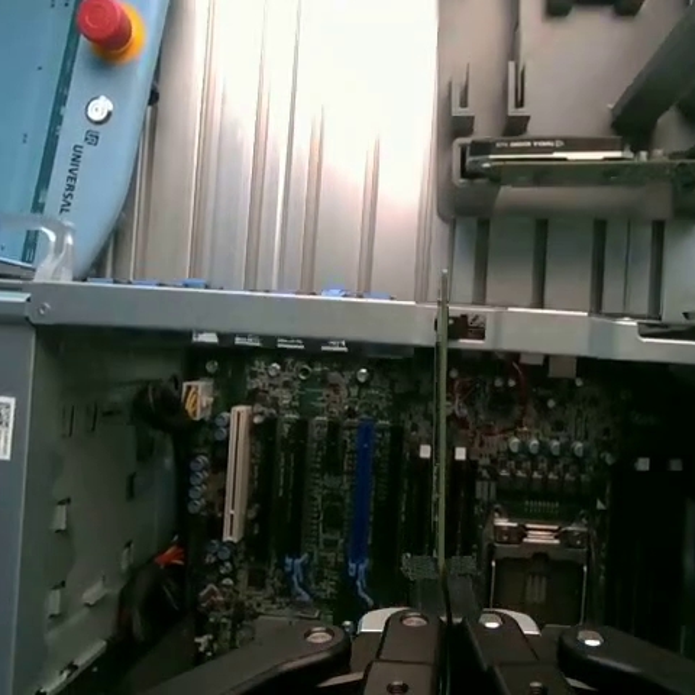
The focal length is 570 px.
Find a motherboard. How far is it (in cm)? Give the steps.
Location: (313, 459)
Endpoints: (188, 504), (610, 495)
Size in the image = sqrt((610 - 188)^2 + (504 - 495)^2) = 422 px
True size ≈ 27.5 cm
Depth = focal length * true size / size in the image = 570 * 27.5 / 422 = 37.1 cm
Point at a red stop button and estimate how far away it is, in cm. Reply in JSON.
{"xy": [103, 25], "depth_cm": 33.8}
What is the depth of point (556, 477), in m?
0.36
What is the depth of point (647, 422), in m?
0.37
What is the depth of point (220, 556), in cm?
36.7
